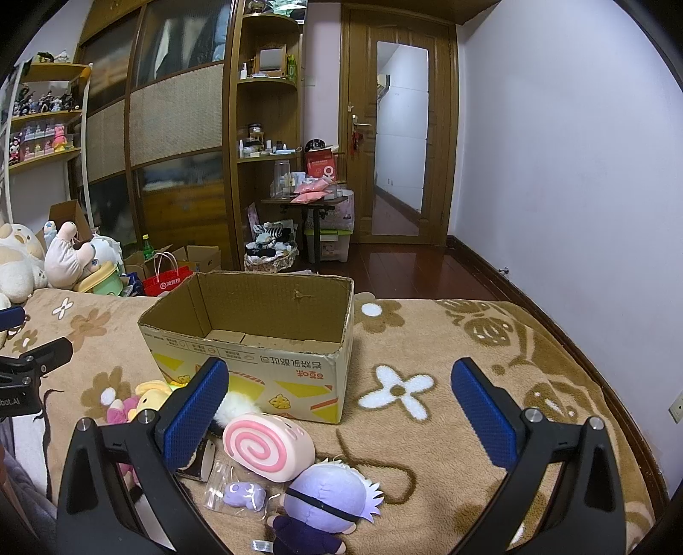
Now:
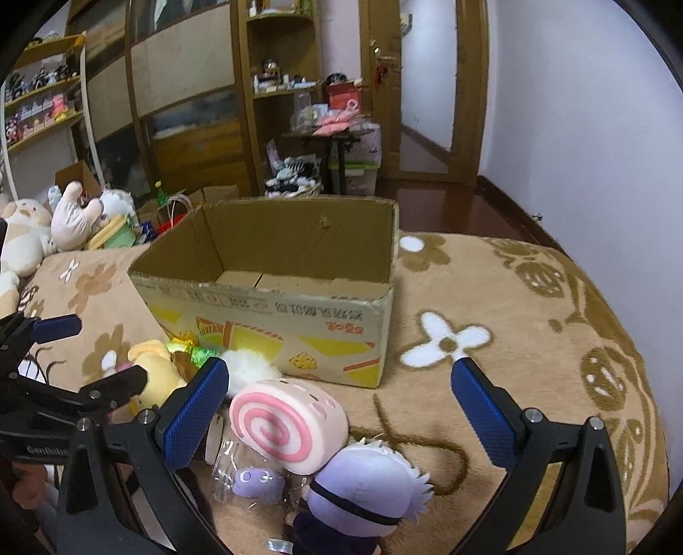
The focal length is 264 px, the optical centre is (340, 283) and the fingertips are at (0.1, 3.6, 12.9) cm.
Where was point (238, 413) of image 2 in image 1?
[230, 437]
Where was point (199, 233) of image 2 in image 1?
[194, 296]
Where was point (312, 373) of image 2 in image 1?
[286, 412]
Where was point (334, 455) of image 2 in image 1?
[304, 470]
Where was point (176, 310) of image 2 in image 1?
[179, 358]
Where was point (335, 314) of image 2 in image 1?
[302, 364]
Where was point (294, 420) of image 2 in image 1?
[273, 439]
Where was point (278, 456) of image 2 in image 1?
[261, 468]
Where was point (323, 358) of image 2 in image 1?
[295, 399]
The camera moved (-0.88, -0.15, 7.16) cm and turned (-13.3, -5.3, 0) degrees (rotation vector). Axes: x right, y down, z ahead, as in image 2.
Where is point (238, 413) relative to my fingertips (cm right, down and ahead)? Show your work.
Same point in image 1: (230, 437)
Lens distortion: too large to triangulate
Estimated depth ≈ 16.3 cm
Right of the camera ≈ -7.3 cm
Down from the camera ≈ 9.4 cm
From the fingertips = (right, down, depth) - fingertips = (-7.3, 9.4, 16.3) - (0.1, 3.6, 12.9) = (-7.4, 5.8, 3.4) cm
Between the fingers? no
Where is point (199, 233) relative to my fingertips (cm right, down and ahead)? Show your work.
Same point in image 1: (194, 296)
Lens distortion: too large to triangulate
Estimated depth ≈ 29.9 cm
Right of the camera ≈ -18.0 cm
Down from the camera ≈ -6.4 cm
From the fingertips = (right, down, depth) - fingertips = (-18.0, -6.4, 29.9) - (0.1, 3.6, 12.9) = (-18.1, -10.0, 17.0) cm
Between the fingers? no
